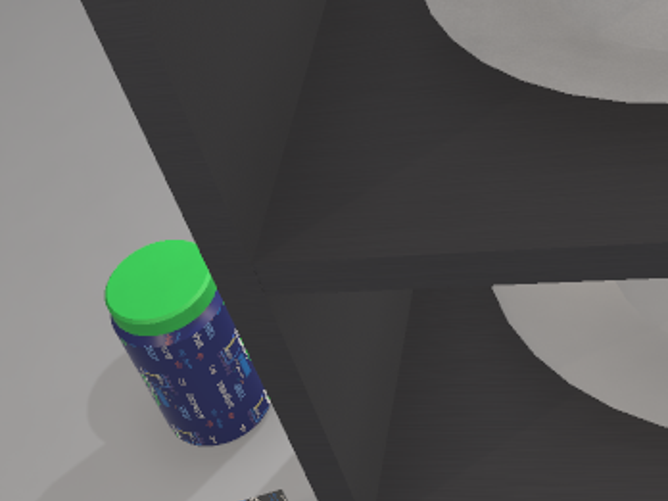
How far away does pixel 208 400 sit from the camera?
827 mm

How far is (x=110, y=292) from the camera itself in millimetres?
803

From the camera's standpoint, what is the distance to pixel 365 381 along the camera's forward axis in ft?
1.484

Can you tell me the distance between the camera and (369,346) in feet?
1.506
